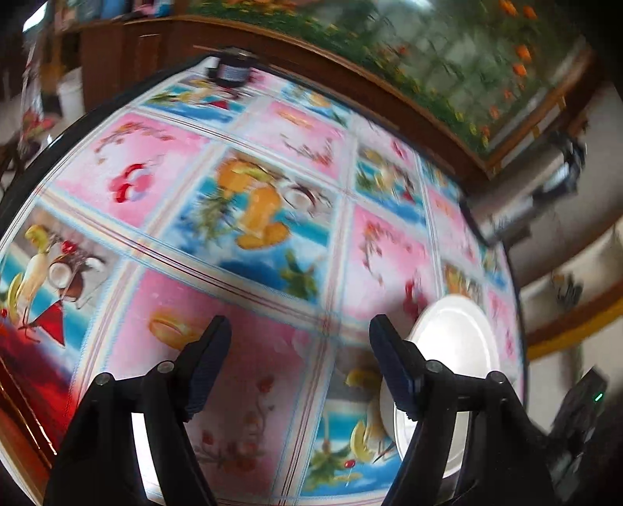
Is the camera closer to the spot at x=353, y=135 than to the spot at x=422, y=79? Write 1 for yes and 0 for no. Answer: 1
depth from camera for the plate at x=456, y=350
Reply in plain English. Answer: That's 18.5 cm.
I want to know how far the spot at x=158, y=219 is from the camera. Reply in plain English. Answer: The spot at x=158, y=219 sits about 15.7 cm away.
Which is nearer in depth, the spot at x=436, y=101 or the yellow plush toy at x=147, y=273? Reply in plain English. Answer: I can't see the yellow plush toy here.
